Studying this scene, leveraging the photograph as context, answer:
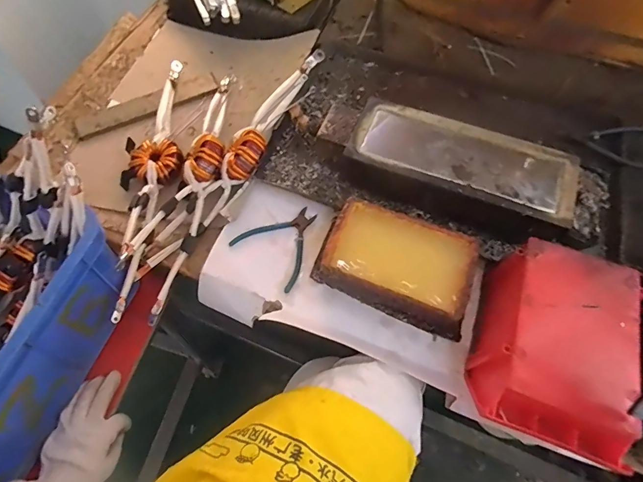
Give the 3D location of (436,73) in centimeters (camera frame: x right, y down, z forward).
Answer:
(24.0, -35.6, 86.1)

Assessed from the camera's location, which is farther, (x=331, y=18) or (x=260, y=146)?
(x=331, y=18)

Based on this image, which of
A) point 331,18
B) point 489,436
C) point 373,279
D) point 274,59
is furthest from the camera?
point 489,436

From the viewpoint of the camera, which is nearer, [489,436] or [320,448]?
[320,448]

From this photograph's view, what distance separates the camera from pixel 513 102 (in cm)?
84.2

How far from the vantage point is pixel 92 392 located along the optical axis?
0.571 meters

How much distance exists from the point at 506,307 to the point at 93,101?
2.886 ft

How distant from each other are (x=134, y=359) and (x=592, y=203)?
752 millimetres

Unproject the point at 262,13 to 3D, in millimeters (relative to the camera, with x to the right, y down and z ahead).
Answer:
(-137, -522, 889)

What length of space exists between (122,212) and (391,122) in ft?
1.674

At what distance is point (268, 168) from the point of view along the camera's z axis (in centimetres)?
71.7

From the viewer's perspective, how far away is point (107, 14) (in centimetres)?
123.6

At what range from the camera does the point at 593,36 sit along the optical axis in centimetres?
92.9

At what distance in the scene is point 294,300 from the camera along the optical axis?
59.9 cm

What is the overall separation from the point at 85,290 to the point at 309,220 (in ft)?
1.214

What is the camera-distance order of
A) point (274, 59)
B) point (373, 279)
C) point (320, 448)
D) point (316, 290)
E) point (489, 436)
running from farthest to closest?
point (489, 436)
point (274, 59)
point (316, 290)
point (373, 279)
point (320, 448)

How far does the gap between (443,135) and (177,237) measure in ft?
1.592

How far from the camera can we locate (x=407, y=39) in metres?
0.928

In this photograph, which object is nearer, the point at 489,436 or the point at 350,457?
the point at 350,457

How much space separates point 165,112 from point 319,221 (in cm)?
39.4

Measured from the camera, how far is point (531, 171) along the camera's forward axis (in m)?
0.643

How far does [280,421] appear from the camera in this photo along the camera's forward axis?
0.490m

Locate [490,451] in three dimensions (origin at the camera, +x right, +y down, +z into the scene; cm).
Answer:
(48.0, 60.4, 117.9)
